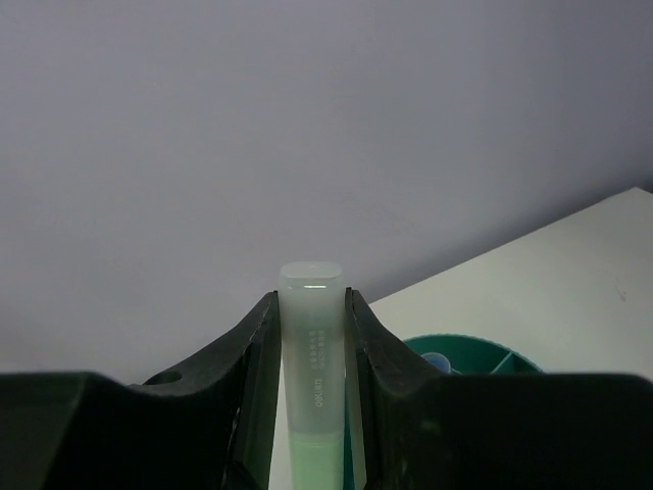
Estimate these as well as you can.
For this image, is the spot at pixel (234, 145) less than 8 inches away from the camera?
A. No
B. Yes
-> A. No
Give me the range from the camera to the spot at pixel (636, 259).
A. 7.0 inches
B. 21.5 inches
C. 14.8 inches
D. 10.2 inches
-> C. 14.8 inches
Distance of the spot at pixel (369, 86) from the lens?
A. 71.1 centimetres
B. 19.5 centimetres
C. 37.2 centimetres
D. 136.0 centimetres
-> C. 37.2 centimetres
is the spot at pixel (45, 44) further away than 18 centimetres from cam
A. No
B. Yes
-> B. Yes
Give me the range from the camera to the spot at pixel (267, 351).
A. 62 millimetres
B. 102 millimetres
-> B. 102 millimetres
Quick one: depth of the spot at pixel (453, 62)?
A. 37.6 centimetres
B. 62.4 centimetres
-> A. 37.6 centimetres
